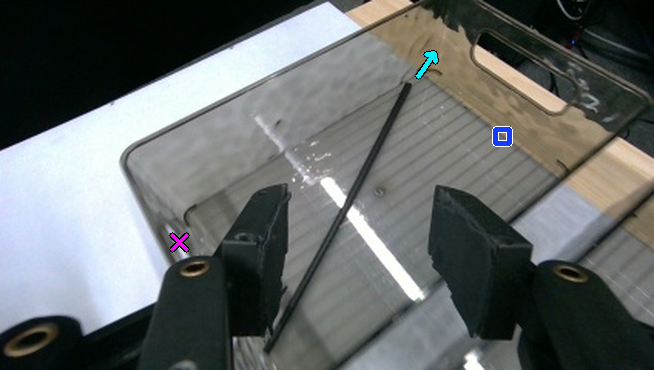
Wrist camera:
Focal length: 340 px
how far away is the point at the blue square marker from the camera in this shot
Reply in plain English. Roughly 0.268 m.
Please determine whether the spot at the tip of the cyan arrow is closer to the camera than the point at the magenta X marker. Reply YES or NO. NO.
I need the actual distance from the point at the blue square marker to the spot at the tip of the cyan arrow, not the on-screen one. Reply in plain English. roughly 0.094 m
